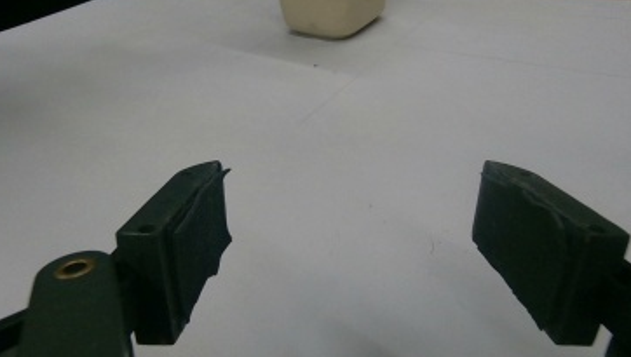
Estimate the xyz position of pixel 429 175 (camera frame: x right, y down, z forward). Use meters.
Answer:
(0.059, -0.002, 0.194)

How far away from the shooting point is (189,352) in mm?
140

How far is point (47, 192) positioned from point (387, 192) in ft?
0.65

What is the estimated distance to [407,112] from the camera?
0.24 m

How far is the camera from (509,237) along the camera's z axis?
8.7cm

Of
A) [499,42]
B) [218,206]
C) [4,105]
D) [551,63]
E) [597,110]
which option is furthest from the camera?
[4,105]

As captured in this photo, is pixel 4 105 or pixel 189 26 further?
pixel 189 26

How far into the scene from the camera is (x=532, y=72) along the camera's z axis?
25.5cm

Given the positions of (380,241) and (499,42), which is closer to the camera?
(380,241)

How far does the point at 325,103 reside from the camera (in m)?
0.26

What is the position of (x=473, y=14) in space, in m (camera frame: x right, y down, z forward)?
(0.146, -0.151, 0.345)

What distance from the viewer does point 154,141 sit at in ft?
0.82

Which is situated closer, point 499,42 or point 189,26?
point 499,42

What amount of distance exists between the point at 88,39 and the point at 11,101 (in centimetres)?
13.8

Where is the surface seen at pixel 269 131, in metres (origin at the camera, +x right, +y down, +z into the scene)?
(-0.029, -0.030, 0.243)

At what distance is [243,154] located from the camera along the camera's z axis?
228 millimetres

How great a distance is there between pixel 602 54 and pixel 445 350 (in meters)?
0.25

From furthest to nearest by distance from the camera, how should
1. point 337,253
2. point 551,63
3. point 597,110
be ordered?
point 551,63
point 597,110
point 337,253

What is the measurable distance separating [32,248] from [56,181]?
5.4 centimetres

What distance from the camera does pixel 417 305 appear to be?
0.14 m

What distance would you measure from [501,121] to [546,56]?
0.09 meters

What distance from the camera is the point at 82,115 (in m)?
0.29

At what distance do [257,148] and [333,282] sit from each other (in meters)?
0.11
